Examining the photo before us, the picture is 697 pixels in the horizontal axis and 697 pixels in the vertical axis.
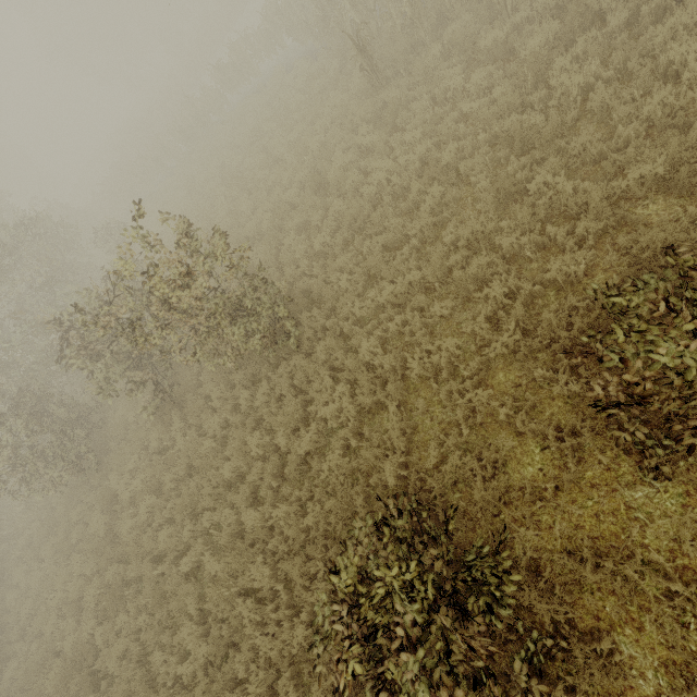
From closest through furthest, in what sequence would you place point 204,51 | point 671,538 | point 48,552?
1. point 671,538
2. point 48,552
3. point 204,51

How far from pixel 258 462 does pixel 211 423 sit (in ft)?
8.21

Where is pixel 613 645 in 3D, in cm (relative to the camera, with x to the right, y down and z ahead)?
(274, 307, 360)

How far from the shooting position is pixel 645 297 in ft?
11.1

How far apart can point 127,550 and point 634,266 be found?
12130mm

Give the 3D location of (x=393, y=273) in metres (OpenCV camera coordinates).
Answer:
(0.99, -1.63, 7.60)

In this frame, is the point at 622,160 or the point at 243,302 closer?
the point at 622,160

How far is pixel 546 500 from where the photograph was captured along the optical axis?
183 inches

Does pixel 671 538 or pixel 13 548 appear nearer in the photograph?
pixel 671 538

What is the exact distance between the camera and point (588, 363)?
4945 millimetres

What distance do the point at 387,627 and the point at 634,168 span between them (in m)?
6.75

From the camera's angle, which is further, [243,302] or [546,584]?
[243,302]

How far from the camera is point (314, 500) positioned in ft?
21.7

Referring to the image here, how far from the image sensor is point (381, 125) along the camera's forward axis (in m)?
10.2

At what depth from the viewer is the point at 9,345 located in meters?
13.1

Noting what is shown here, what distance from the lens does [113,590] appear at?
904 cm

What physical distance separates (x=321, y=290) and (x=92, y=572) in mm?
10850

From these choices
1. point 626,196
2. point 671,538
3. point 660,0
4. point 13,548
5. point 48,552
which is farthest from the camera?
point 13,548

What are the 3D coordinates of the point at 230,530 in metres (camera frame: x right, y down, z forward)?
(-2.56, 3.95, 7.54)

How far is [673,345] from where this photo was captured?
2.61 meters
